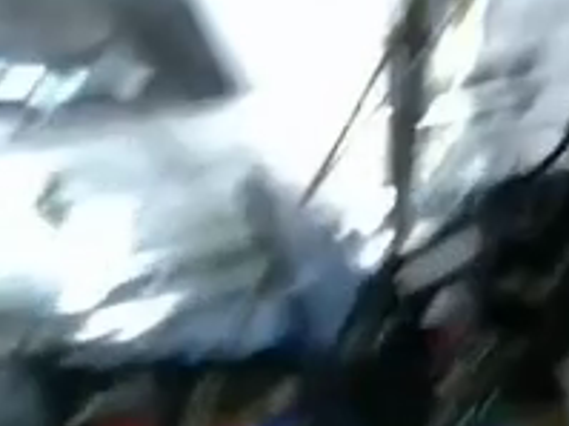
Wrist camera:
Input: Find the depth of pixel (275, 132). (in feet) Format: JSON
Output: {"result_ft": 12.1}
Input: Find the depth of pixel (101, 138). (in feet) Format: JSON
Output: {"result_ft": 12.5}
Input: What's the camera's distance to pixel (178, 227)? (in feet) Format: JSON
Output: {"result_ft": 12.4}
